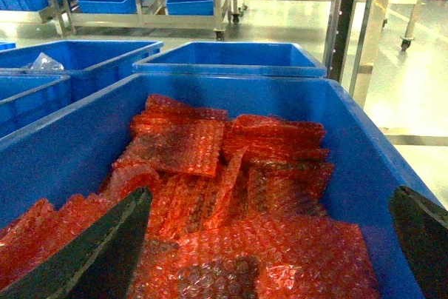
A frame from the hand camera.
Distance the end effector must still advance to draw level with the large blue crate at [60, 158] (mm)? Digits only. 174
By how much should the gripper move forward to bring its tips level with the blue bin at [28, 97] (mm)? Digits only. 298
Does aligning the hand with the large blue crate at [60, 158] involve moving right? Nope
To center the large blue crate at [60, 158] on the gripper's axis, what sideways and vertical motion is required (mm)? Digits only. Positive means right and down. [-203, 114]
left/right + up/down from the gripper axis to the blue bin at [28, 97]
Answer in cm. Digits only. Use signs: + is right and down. [-31.3, 10.0]
